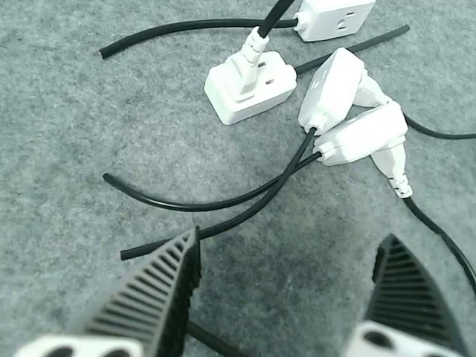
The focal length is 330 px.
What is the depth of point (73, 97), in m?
0.180
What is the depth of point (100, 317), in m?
0.081
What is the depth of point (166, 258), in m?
0.102
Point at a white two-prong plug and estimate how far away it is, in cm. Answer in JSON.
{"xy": [253, 81], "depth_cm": 17.5}
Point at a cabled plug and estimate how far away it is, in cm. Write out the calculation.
Position in the image: (374, 129)
Edge pixels: (322, 155), (403, 116)
Size in pixels = sqrt((403 - 322)^2 + (155 - 116)^2) = 90 px
Physical size ≈ 5.6 cm
Depth = focal length * physical size / size in pixels = 330 * 5.6 / 90 = 20.5 cm
